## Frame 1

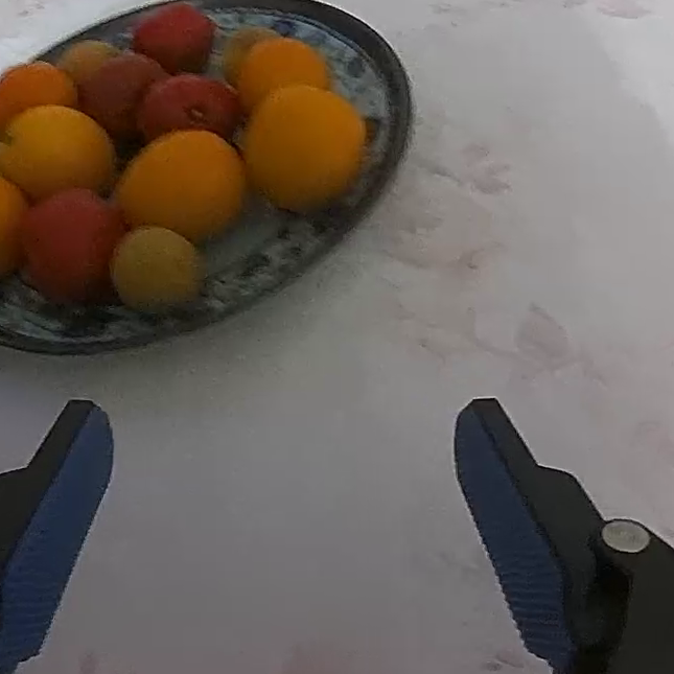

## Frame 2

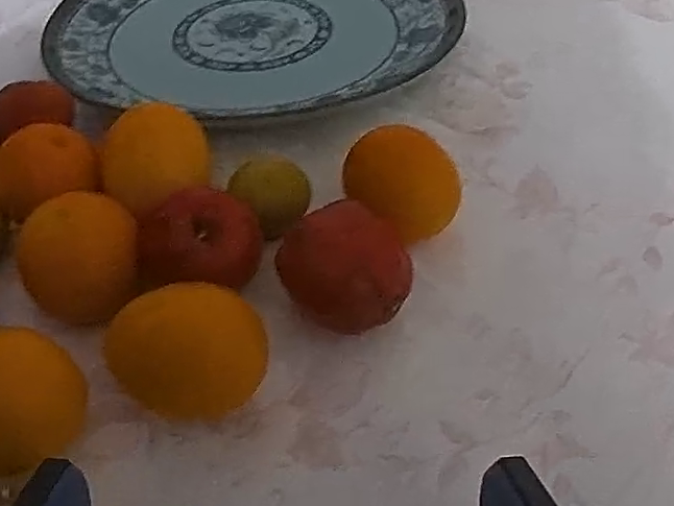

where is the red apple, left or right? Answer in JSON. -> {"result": "left"}
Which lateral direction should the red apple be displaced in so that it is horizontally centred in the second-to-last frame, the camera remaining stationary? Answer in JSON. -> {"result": "right"}
